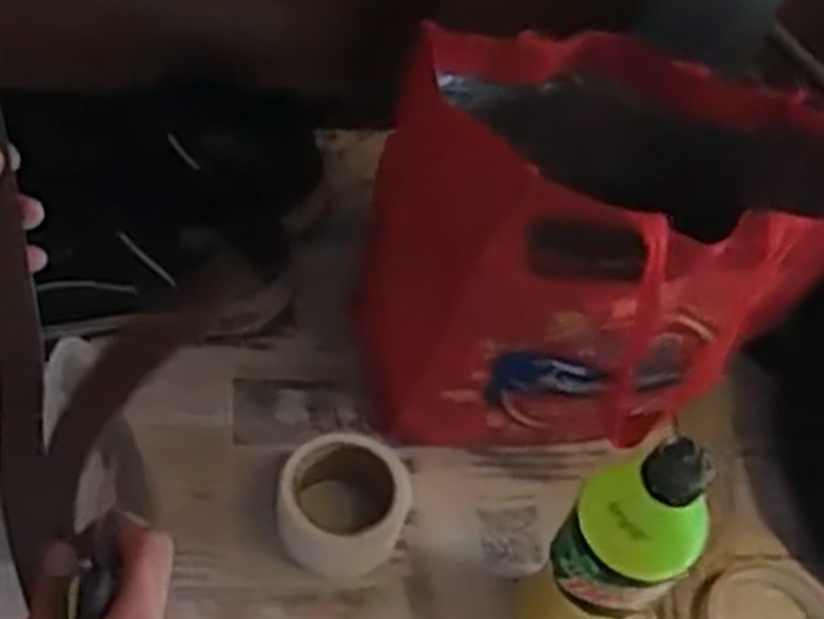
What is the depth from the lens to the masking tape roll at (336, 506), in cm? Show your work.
Opposite edges: (344, 432), (344, 581)
True size across the line of sight ≈ 9.3 cm
Apparent size = 581 − 432 = 149 px
Focal length ≈ 1180 px
Distance = focal length × true size ÷ apparent size = 1180 × 9.3 ÷ 149 = 73.7 cm
